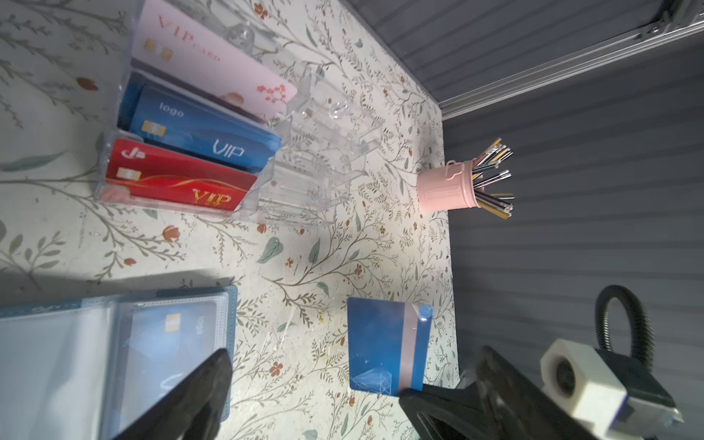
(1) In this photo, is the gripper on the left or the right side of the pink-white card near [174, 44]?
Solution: Right
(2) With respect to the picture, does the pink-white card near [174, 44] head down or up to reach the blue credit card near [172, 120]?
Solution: Down
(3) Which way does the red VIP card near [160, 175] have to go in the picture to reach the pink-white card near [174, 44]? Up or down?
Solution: Up
